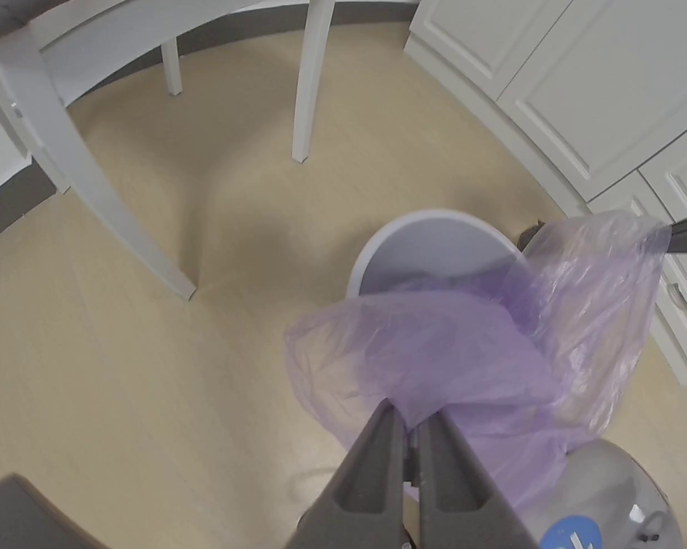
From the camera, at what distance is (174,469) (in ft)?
1.169

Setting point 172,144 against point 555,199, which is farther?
point 555,199

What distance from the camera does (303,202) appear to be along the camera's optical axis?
540 mm

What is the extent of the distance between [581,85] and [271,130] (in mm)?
744

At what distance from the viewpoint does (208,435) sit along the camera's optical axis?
38.4 centimetres

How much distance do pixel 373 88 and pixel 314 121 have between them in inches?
9.42

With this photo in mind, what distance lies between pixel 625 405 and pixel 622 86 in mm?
814

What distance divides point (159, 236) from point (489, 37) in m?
0.911

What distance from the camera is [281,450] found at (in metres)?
0.394

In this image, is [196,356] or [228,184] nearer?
[196,356]

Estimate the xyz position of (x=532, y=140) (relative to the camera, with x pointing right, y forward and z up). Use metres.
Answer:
(0.518, 0.638, 0.376)

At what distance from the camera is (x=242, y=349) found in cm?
43.5

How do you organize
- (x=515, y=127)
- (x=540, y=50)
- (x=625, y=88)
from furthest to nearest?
(x=515, y=127), (x=540, y=50), (x=625, y=88)

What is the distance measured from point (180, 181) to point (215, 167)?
73 millimetres

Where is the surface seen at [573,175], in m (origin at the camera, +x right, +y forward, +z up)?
(0.613, 0.593, 0.265)

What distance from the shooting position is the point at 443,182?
627mm

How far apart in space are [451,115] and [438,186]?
30.7 cm

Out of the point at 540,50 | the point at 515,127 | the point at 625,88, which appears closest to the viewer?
the point at 625,88

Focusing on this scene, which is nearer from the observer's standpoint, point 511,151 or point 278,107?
point 278,107

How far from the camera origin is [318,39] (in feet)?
1.075

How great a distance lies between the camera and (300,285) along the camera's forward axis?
1.593ft

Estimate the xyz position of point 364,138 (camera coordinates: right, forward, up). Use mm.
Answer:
(41, 629, 316)

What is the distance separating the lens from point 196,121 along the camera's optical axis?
561 mm
